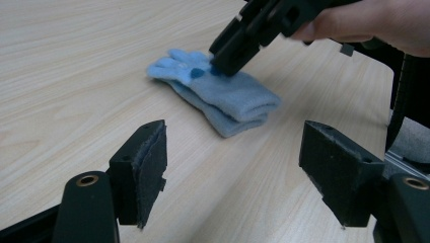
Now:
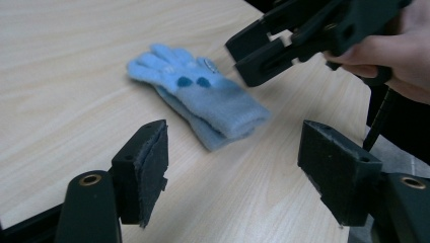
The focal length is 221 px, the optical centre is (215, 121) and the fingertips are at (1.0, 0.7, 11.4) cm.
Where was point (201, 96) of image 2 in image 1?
[212, 85]
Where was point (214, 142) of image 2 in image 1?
[227, 127]
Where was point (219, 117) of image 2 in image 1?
[229, 102]
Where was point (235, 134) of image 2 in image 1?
[245, 116]
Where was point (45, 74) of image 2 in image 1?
[74, 87]
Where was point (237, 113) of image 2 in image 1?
[246, 98]
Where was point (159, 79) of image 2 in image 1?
[174, 74]
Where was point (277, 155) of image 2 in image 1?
[293, 141]
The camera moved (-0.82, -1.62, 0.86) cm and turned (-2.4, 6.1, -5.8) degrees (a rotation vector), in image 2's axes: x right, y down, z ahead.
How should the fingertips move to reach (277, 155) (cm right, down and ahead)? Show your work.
Same point in image 1: (293, 141)
Lens distortion: small
Without the rotation = (293, 141) rotated by (2.4, -6.1, 5.8) degrees = (265, 138)
Disparity in y = 138 − 155 = -17 px
Pixels from centre = 138 − 121 = 17 px
Depth = (focal length × move down − pixels from centre × move ahead) ÷ disparity = (221 × (-1.62) − 17 × 0.86) ÷ (-17) = (-358.02 − 14.62) ÷ (-17) = -372.64 ÷ (-17) = 21.9 cm
Right of the camera = (x − centre x) × depth ÷ focal length = (277 − 215) × 21.9 ÷ 221 = 6.1 cm
Down from the camera = (y − centre y) × depth ÷ focal length = (155 − 121) × 21.9 ÷ 221 = 3.4 cm
From the fingertips = (right, down, depth) − fingertips = (6.1, 3.4, 21.9) − (1.0, 0.7, 11.4) = (5.1, 2.7, 10.5) cm
Is that point where the fingertips would close? no
